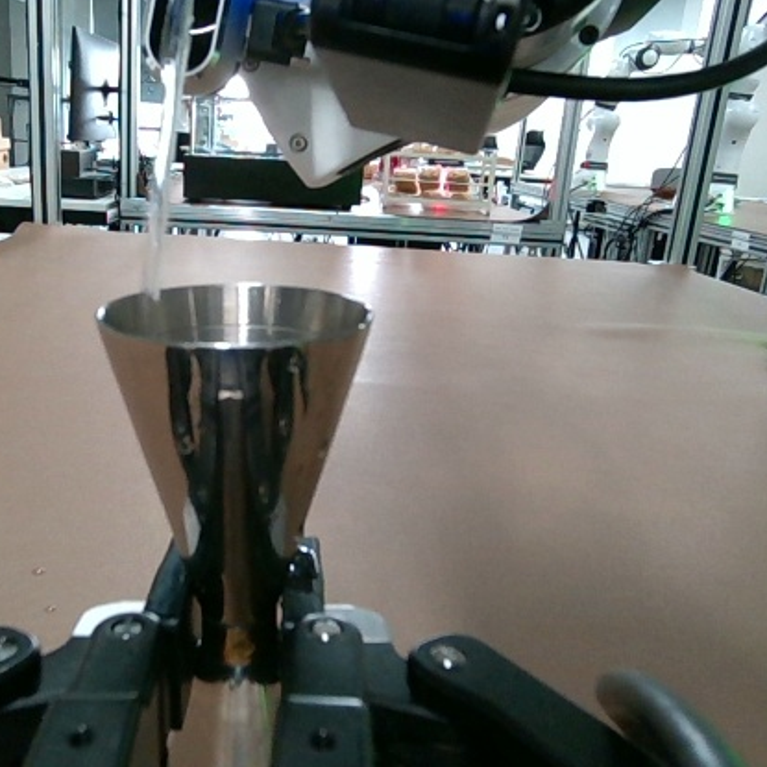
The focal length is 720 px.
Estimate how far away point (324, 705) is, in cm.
9.3
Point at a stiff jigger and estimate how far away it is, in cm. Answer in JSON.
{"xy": [235, 370], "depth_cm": 9.9}
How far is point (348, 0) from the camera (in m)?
0.167
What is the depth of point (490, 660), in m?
0.110
